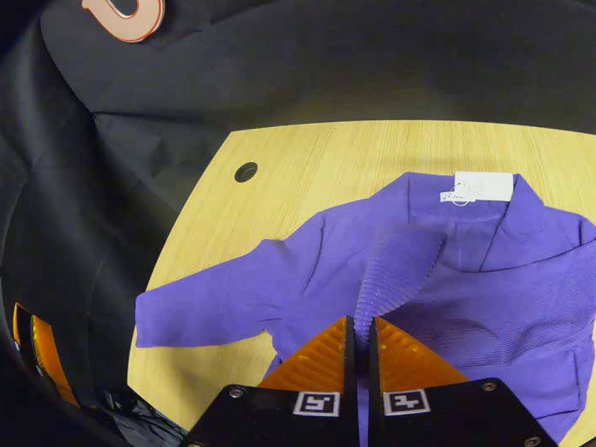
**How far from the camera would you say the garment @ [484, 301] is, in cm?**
23.0 cm.

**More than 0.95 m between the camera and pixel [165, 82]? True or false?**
False

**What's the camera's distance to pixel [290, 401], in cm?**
It's 6.9 cm away.

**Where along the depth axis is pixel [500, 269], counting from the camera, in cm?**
About 24.3 cm from the camera.

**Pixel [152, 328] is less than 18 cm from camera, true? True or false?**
False

